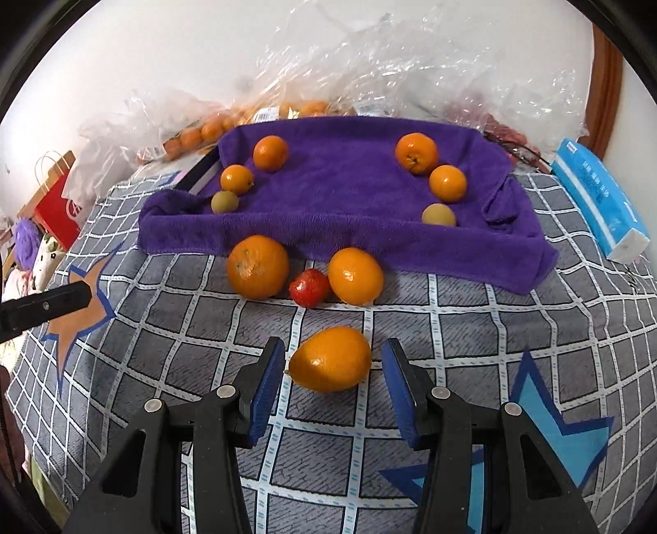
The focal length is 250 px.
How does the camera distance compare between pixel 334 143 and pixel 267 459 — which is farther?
pixel 334 143

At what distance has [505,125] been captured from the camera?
0.277m

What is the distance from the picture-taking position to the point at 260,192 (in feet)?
0.763

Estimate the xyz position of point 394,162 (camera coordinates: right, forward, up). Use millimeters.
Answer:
(65, 240, 123)

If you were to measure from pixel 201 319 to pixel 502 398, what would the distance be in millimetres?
199

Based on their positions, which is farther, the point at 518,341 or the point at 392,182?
the point at 392,182

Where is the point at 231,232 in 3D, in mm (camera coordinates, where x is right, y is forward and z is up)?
(-74, 171, 34)

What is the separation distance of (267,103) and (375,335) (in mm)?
389

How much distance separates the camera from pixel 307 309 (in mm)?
157

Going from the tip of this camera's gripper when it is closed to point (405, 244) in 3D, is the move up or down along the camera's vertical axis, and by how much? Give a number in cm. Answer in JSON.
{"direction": "up", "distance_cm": 5.8}

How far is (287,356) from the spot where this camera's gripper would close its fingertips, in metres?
0.030

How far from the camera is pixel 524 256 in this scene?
13.2 centimetres

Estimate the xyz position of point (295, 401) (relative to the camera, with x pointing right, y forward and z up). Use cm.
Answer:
(-2.0, 12.4, -6.6)

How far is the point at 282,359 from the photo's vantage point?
10.7cm

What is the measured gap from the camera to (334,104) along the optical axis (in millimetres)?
296

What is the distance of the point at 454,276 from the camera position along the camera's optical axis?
6.14 inches

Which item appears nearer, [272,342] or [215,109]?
[272,342]

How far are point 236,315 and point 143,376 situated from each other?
85 mm

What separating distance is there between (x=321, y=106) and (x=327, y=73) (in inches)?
2.23

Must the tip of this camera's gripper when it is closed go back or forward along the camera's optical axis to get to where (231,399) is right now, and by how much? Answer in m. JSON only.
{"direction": "back", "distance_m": 0.059}

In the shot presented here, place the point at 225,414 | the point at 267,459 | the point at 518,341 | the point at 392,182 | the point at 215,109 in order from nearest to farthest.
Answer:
the point at 225,414 → the point at 267,459 → the point at 518,341 → the point at 392,182 → the point at 215,109

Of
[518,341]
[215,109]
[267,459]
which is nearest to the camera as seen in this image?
[267,459]

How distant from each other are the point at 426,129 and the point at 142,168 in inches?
20.32

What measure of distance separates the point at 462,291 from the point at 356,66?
0.339 meters

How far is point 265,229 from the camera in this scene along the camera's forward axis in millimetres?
163

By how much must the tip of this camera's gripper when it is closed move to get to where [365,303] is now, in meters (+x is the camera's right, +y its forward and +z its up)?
(0.018, 0.019, 0.023)

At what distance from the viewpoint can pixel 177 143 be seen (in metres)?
0.336
